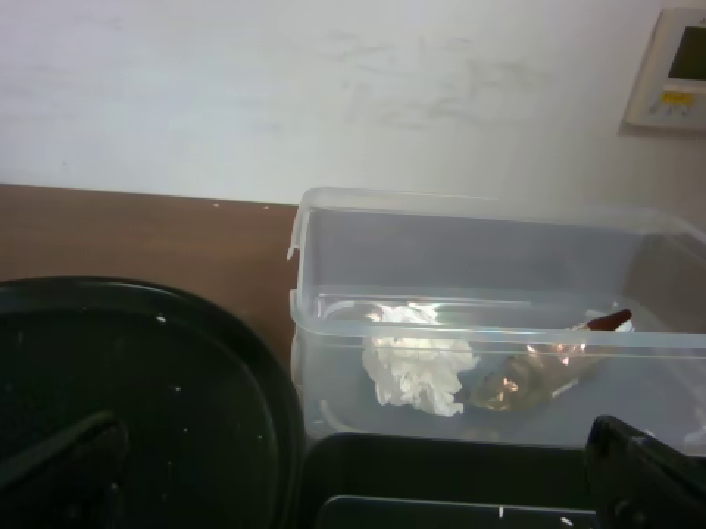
Find out if the surface at (x=518, y=260) is farther than 9 inches from the camera
a: No b: Yes
=> b
Estimate the camera's range to the surface at (x=252, y=344).
a: 13.8 inches b: 8.2 inches
=> a
Estimate how far from the lens the surface at (x=365, y=285) is.
a: 3.6 inches b: 17.1 inches c: 7.9 inches
=> b
Of the surface at (x=215, y=432) and the surface at (x=624, y=445), which has the smaller depth?
a: the surface at (x=215, y=432) b: the surface at (x=624, y=445)
=> b
How far away does the surface at (x=353, y=457) sit from the point where this was shot?
a: 4.8 inches b: 2.3 inches c: 10.2 inches d: 21.7 inches
=> c
How far is the surface at (x=271, y=209) from me, looking through this camera?
a: 49.9 inches b: 23.8 inches c: 5.4 inches d: 11.4 inches
=> b
